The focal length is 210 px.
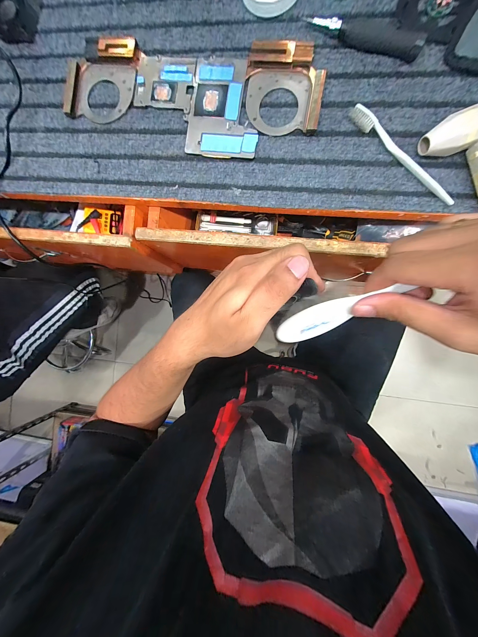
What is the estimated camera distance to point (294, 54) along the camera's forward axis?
268mm

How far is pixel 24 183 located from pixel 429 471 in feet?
5.281

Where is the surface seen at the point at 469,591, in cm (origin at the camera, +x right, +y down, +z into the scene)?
(16.6, 19.6, 15.4)

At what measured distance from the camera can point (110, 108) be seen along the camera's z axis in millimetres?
306

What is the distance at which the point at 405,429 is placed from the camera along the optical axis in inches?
37.49

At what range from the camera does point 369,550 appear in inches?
6.72

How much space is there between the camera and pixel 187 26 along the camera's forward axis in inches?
11.51

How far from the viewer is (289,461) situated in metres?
0.246

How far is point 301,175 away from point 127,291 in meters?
1.049

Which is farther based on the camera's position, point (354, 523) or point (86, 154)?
point (86, 154)

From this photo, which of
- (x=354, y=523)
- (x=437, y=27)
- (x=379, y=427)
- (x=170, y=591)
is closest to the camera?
(x=170, y=591)

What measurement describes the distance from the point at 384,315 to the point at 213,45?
0.412 metres

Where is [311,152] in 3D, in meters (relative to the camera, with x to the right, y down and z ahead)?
(0.094, -0.214, 0.276)

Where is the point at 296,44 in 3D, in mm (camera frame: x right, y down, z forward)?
(71, -339, 266)

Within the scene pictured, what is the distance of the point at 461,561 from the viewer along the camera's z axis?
0.171 meters

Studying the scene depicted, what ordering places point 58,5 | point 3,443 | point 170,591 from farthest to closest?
point 3,443
point 58,5
point 170,591

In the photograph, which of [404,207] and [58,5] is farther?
[58,5]

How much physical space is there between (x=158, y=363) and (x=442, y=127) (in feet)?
1.282

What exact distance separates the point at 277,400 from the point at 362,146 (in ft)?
1.153

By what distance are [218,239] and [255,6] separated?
30.1cm

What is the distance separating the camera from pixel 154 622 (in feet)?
0.436

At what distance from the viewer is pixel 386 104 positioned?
0.264 m
